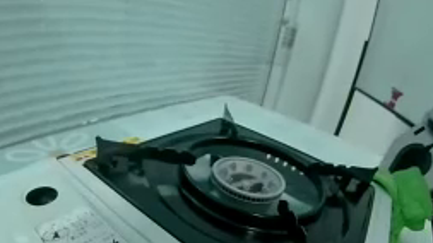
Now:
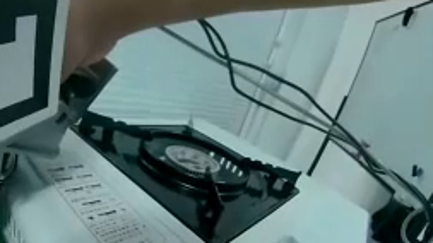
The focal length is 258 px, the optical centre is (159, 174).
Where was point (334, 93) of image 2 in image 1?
[353, 39]
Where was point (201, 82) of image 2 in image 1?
[216, 53]
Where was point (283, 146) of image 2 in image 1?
[305, 104]
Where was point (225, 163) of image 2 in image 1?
[287, 170]
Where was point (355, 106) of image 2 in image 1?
[377, 53]
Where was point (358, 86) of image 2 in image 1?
[378, 30]
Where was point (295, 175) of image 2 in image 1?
[369, 171]
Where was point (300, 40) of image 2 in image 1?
out of view
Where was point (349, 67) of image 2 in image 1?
[365, 9]
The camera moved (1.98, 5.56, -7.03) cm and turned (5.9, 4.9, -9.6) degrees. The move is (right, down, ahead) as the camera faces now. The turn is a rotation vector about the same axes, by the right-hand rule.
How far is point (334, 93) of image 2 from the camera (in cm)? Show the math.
In image 1: (353, 39)
Lens distortion: too large to triangulate
Depth ~ 173.2 cm
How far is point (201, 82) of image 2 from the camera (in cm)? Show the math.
In image 1: (216, 53)
Lens distortion: too large to triangulate
Depth ~ 82.2 cm
